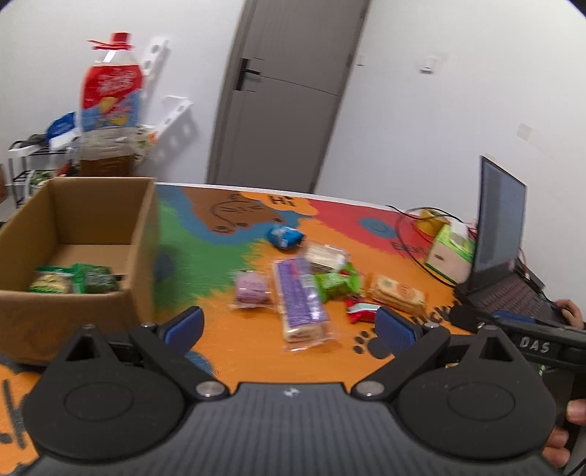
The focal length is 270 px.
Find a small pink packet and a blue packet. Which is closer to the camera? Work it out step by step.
Small pink packet: pixel (253, 289), depth ≈ 28.8 cm
Blue packet: pixel (284, 234), depth ≈ 39.4 cm
Comparison: 28.8 < 39.4
Closer: small pink packet
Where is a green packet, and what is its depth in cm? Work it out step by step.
Position in the image: (337, 284)
Opposite edges: (335, 271), (343, 297)
Size in the image = sqrt((343 - 335)^2 + (297 - 271)^2) = 27 px
Real size ≈ 3.5 cm
Depth = focal length * real size / size in the image = 270 * 3.5 / 27 = 35.0 cm
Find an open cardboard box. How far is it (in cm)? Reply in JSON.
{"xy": [139, 234], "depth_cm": 19.0}
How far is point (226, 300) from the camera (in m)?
0.30
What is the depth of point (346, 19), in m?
1.43
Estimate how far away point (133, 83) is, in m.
0.31
